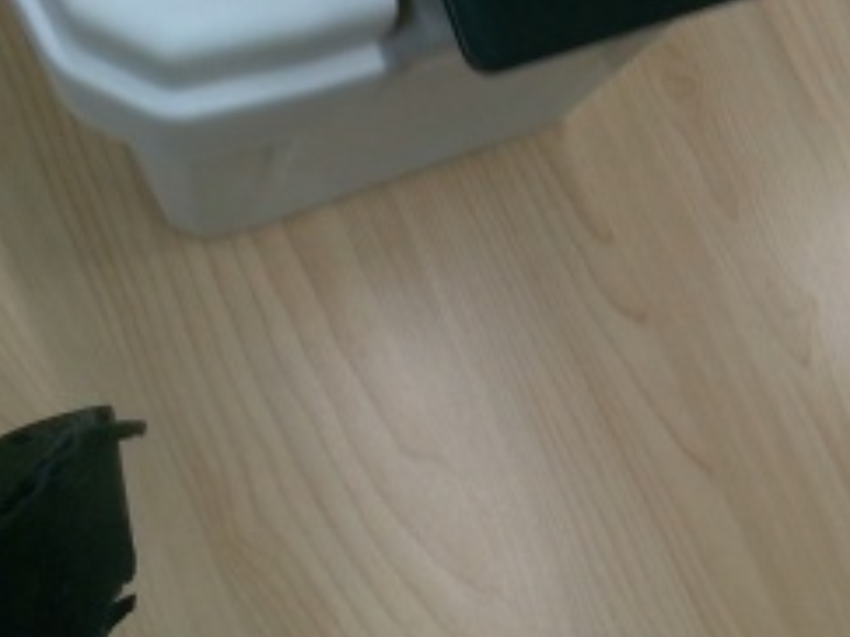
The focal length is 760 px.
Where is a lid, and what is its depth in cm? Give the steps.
Pixel: (187, 26)
Endpoints: (61, 26), (390, 26)
Size in pixels = 390 − 61 = 329 px
Actual size ≈ 5.2 cm
Distance from the camera = focal length × actual size ÷ size in pixels = 760 × 5.2 ÷ 329 = 12.0 cm
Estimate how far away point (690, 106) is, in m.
0.306
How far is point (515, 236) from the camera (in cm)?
28.3
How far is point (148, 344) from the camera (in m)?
0.247
